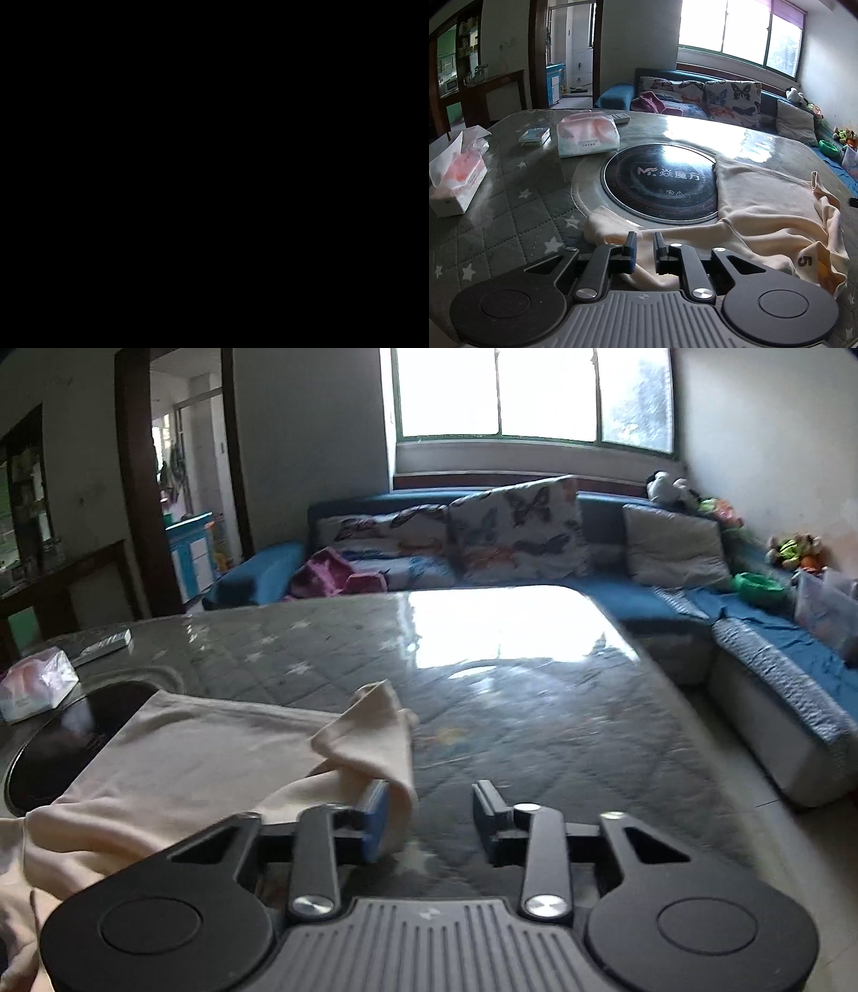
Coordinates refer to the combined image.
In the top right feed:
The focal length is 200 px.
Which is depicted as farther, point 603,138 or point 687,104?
point 687,104

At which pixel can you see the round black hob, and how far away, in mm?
(660, 184), 334 mm

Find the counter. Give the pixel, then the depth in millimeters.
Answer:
[517, 212], 253 millimeters

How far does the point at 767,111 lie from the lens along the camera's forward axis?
175.3cm

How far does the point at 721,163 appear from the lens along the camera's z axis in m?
0.38

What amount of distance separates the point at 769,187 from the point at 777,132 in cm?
190.7

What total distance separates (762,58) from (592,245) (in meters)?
3.22

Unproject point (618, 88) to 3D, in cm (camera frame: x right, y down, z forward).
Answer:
(-20.8, -82.6, 148.6)

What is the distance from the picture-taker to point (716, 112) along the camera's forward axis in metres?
1.68

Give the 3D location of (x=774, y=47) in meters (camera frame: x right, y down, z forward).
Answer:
(1.917, -2.086, 1.882)

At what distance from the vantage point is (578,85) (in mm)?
3780

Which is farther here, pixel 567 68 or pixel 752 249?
pixel 567 68

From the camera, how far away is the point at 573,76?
143.90 inches

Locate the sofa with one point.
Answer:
(700,104)

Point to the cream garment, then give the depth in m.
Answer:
(767, 214), 0.258 m

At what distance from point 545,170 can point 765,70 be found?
303.3 cm

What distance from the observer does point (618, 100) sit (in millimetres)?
1222

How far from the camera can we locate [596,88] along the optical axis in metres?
1.89

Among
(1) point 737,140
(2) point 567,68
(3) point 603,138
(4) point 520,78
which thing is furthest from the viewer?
(2) point 567,68

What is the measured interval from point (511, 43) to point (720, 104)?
243.8cm

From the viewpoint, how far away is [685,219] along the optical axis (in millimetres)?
276
